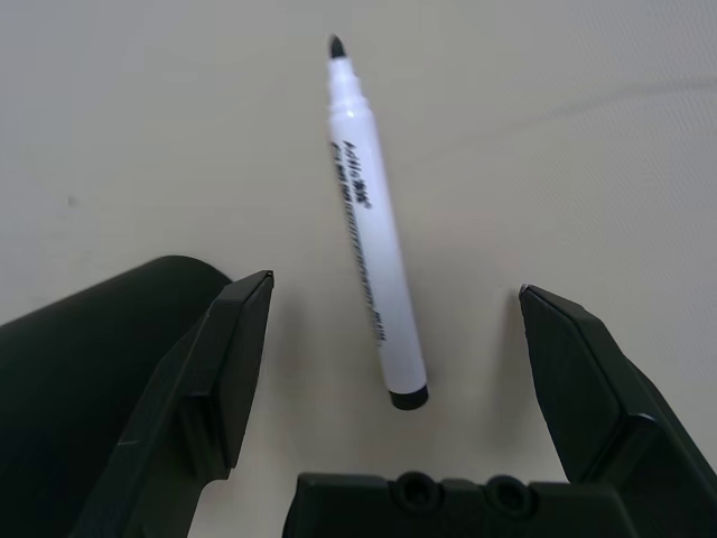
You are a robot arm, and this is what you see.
In this image, the depth of the white marker seen at [372, 238] is roughly 13 centimeters.
The distance between the lens and the surface at [417, 257] is 14 centimeters.
The distance from the camera to the surface at [603, 378] is 8 centimeters.
Between the surface at [45, 295] and the surface at [595, 188], the one more in the foreground is the surface at [595, 188].
The surface at [305, 211] lies at roughly 15 centimeters from the camera.
